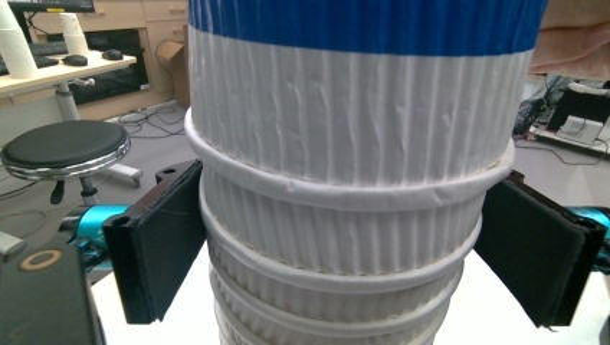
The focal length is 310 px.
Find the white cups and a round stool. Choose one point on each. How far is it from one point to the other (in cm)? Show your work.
White cups: at (346, 216), depth ~ 5.0 cm
Round stool: at (65, 147), depth ~ 89.7 cm
Offset across the image ~ 70.6 cm
Depth offset = 89.7 - 5.0 = 84.7 cm
Distance = sqrt(offset across the image**2 + depth offset**2) = sqrt(70.6**2 + 84.7**2) = 110.3 cm
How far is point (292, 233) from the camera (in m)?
0.053
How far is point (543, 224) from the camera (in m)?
0.068
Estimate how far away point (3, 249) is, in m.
1.119
